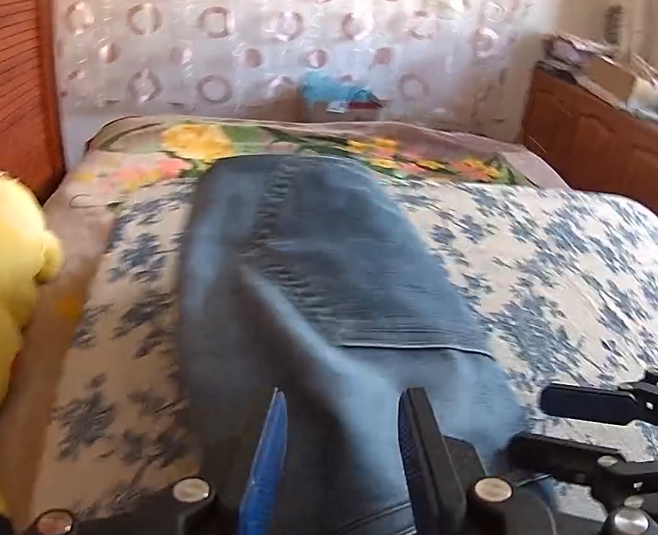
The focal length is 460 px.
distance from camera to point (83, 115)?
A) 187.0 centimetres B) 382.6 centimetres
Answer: A) 187.0 centimetres
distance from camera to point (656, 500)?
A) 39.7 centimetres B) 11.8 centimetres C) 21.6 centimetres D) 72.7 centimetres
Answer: B) 11.8 centimetres
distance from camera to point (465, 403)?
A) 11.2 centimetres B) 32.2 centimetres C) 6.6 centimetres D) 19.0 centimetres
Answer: D) 19.0 centimetres
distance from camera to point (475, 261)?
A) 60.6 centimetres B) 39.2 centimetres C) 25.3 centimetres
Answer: B) 39.2 centimetres
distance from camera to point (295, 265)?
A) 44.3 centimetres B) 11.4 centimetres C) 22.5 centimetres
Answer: C) 22.5 centimetres
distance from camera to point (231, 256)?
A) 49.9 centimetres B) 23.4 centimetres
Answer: B) 23.4 centimetres
